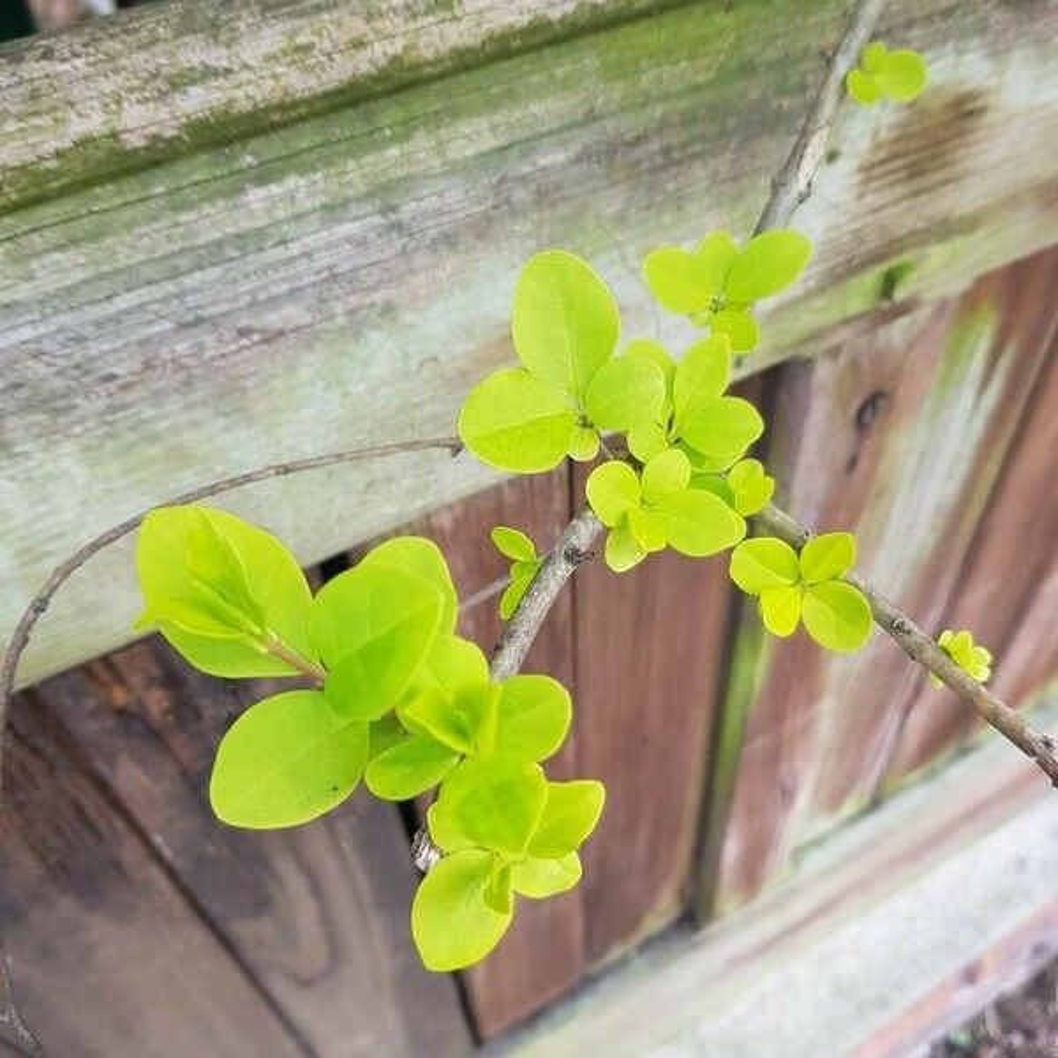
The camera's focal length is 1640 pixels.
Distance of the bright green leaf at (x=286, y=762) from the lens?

About 280 mm.

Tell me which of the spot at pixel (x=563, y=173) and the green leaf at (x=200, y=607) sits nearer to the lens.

That's the green leaf at (x=200, y=607).

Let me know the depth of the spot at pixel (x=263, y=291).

About 387 mm.

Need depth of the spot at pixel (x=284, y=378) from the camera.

The depth is 408 mm.

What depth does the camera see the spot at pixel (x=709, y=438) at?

Its depth is about 343 mm.

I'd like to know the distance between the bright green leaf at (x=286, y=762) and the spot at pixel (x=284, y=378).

Roughly 151 mm.

